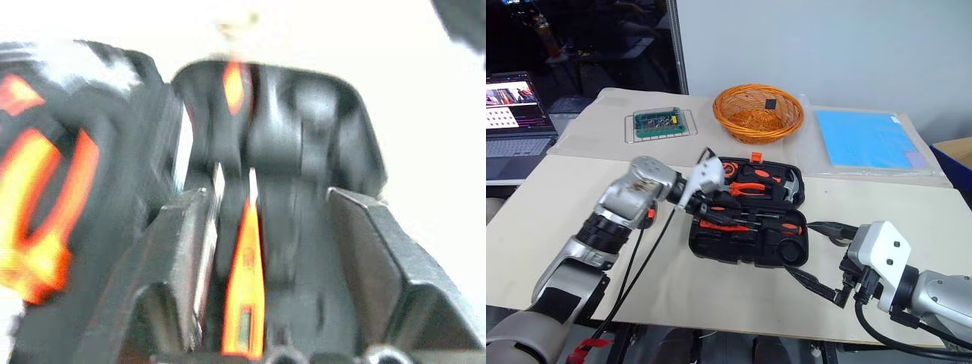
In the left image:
Input: How much distance separates the camera from the slim orange screwdriver @ <244, 280>? (Unit: centimetres) Format: JSON
Output: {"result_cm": 13.9}
Input: Need depth of the surface at <175, 202> from the camera. (Unit: centimetres) Format: JSON
Output: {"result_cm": 8.2}
Input: What's the distance to the surface at <38, 327> from the camera position? (Unit: centimetres) Format: JSON
Output: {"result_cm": 12.1}
Input: If I'm looking through this camera, how far away is the surface at <228, 161>? (Unit: centimetres) Format: JSON
Output: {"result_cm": 17.1}
Input: Which is further off, the surface at <262, 346> or the surface at <289, 72>? Format: JSON
Output: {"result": "surface at <289, 72>"}
